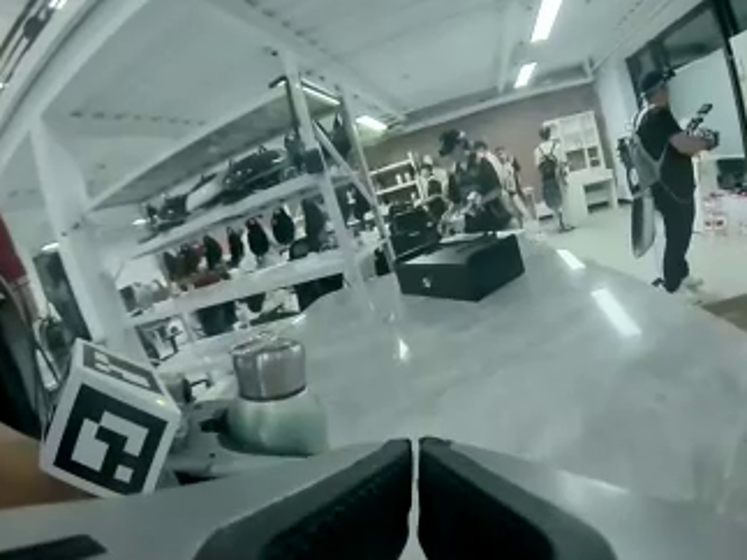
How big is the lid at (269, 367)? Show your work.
Real size ≈ 5.0 cm
Edge pixels: (234, 367), (304, 367)
Size in pixels = 304 − 234 = 70 px
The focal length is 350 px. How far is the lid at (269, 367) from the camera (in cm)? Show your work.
Distance = focal length × real size / size in pixels = 350 × 5.0 / 70 = 25.0 cm
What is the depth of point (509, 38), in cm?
372.7
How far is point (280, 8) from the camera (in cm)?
222.4
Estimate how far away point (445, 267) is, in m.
0.648
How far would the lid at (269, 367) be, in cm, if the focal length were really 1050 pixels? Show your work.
Distance = focal length × real size / size in pixels = 1050 × 5.0 / 70 = 75.0 cm
